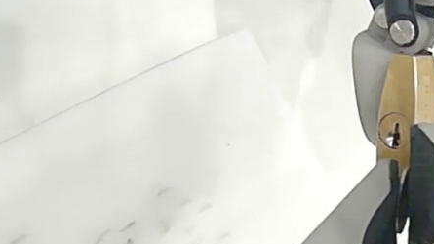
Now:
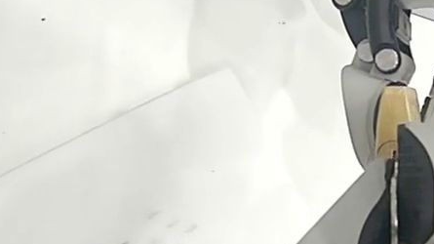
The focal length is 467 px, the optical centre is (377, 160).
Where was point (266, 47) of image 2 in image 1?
[289, 7]
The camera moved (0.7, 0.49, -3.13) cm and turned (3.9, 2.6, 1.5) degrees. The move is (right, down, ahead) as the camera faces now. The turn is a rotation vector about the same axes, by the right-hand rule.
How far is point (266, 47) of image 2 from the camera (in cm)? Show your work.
Match in image 1: (289, 7)
Lens distortion: small
With the camera's turn undone = (289, 7) rotated by (-3.9, -2.6, -1.5) degrees = (265, 43)
Parallax in y = 43 − 47 = -4 px, too small to triangulate
Depth ≈ 30.9 cm
